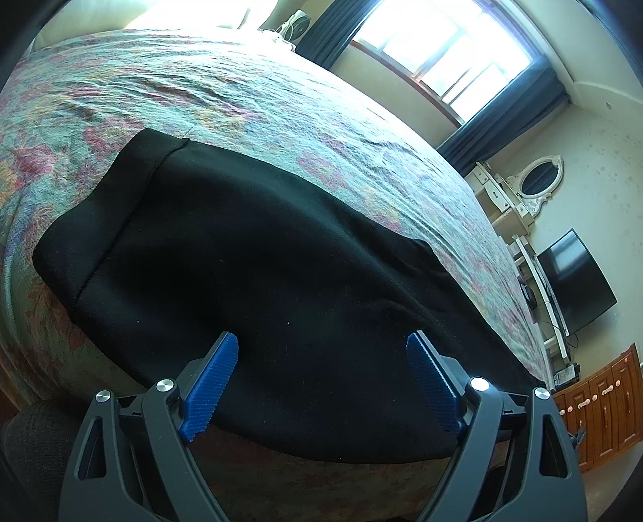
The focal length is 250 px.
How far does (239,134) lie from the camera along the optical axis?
0.842 ft

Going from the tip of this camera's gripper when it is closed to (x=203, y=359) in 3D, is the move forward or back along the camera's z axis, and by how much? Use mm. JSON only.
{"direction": "back", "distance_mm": 45}

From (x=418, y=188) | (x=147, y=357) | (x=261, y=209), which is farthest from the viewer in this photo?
(x=418, y=188)

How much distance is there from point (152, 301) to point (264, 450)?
0.327 feet

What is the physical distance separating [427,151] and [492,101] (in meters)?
2.40

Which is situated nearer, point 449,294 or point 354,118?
point 449,294

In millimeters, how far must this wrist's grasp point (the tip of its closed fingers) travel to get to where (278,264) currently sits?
50

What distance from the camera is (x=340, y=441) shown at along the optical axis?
0.12m

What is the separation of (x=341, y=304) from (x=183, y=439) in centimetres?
13.4

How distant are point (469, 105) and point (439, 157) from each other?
215.3cm

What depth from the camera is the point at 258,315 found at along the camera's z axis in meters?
0.13

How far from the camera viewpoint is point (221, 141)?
0.748 ft

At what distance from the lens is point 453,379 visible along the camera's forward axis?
0.240 feet

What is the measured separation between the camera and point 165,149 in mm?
133

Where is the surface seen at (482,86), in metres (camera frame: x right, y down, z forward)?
(2.174, -2.462, 2.074)

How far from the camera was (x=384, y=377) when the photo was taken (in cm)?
15.6

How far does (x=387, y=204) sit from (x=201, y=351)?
32.7 centimetres

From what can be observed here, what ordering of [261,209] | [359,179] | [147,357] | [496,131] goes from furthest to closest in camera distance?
1. [496,131]
2. [359,179]
3. [261,209]
4. [147,357]

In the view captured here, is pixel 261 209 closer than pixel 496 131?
Yes

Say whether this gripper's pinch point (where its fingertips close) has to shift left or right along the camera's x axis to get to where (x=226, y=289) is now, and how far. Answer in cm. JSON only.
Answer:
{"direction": "left", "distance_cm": 5.1}

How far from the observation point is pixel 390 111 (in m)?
2.60

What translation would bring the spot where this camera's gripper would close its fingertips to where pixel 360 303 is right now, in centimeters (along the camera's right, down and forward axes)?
(2.9, -0.9, 4.9)

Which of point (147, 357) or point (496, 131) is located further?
point (496, 131)

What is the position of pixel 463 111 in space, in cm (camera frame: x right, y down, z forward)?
(193.7, -214.1, 243.8)

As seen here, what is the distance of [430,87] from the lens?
234.2cm

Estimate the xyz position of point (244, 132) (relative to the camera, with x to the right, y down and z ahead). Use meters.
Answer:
(-0.096, -0.171, 0.266)

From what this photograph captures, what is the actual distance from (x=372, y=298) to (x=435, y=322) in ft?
0.30
